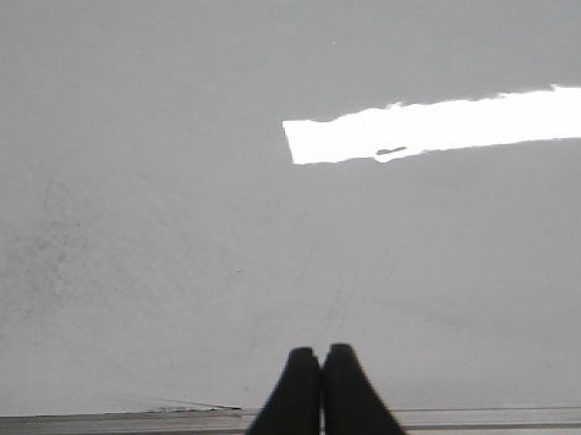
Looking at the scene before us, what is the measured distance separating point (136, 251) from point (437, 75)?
191 mm

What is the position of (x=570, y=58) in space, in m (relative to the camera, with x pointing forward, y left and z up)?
(0.311, -0.147, 0.084)

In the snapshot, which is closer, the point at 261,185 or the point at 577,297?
the point at 577,297

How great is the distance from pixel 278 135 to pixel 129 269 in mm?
110

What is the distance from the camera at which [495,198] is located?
29.6 cm

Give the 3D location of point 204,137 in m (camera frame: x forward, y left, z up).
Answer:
(0.347, 0.049, 0.046)

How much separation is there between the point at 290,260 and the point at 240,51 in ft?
0.439

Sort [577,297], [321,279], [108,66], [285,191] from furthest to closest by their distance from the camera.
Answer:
[108,66], [285,191], [321,279], [577,297]

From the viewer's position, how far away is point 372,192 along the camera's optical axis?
31.3 cm

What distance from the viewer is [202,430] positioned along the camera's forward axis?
28.9 cm

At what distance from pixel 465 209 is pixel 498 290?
0.044 meters

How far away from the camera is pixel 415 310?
28.7cm

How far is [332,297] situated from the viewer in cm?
29.9

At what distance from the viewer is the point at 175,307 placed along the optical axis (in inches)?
12.48

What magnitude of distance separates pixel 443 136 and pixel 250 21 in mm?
139

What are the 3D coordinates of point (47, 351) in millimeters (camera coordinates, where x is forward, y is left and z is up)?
(325, 128, -71)

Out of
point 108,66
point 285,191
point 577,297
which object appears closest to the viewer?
point 577,297

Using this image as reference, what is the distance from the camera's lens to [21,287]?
13.46 inches

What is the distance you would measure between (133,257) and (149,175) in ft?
0.159

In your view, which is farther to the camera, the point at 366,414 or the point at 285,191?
the point at 285,191

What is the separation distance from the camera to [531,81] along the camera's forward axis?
313mm

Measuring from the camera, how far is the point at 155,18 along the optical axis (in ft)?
1.249

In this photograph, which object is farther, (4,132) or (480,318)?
(4,132)
